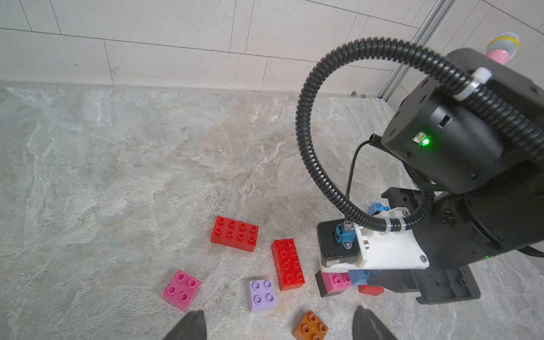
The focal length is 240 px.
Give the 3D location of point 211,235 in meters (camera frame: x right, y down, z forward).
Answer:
(-0.085, 0.087, 0.343)

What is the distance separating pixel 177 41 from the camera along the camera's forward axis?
48.8 cm

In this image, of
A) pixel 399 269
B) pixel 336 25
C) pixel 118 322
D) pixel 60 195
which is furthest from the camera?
pixel 336 25

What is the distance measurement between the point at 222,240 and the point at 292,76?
0.466 metres

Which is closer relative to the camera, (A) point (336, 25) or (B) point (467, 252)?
(B) point (467, 252)

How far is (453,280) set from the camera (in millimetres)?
205

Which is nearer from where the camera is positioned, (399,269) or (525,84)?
(525,84)

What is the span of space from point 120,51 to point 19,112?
0.178 meters

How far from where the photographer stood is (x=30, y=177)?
32.7 cm

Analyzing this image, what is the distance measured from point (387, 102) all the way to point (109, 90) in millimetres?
728

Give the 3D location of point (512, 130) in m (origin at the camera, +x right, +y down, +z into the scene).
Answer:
(0.128, -0.020, 0.125)

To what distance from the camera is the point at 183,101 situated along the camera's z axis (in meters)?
0.499

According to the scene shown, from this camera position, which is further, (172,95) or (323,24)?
(323,24)

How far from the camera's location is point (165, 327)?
0.866ft

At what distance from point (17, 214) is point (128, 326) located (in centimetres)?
18.7

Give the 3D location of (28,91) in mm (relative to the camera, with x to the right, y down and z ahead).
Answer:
(-393, -120, 413)

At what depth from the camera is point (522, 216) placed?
0.145 meters

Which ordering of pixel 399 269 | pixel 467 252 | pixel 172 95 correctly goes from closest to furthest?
pixel 467 252, pixel 399 269, pixel 172 95

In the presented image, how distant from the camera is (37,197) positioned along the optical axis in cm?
31.4

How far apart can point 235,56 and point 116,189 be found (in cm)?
35.8

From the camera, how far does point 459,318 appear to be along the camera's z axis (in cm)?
36.7

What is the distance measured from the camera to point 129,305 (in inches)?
10.57

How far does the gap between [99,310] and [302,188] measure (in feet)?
1.046
